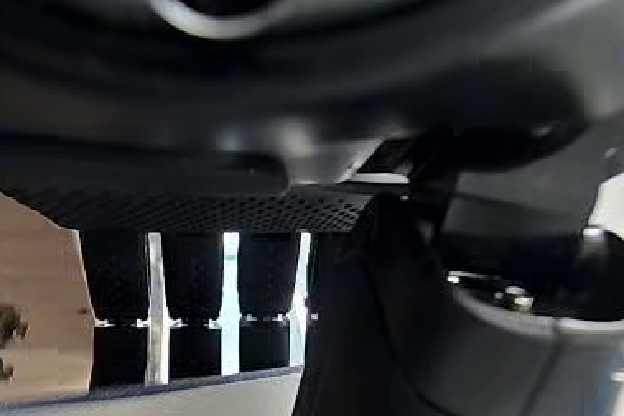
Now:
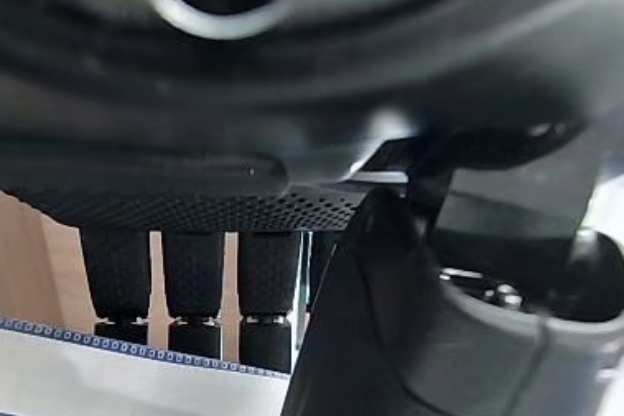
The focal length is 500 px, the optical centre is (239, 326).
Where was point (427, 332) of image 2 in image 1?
on the gripper
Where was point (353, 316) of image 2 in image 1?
on the gripper
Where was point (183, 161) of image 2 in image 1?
on the gripper
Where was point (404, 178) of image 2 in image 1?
on the gripper
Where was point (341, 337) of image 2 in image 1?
on the gripper
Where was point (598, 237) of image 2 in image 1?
on the gripper
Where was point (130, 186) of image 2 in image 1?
on the gripper
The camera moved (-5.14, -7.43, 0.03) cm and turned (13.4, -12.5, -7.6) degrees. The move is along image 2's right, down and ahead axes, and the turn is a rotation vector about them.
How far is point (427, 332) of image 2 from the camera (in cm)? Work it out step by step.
Same point in image 1: it moves with the camera, so can't triangulate
Depth ≈ 6.1 cm
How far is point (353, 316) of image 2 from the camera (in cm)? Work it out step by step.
Same point in image 1: it moves with the camera, so can't triangulate
Depth ≈ 6.9 cm
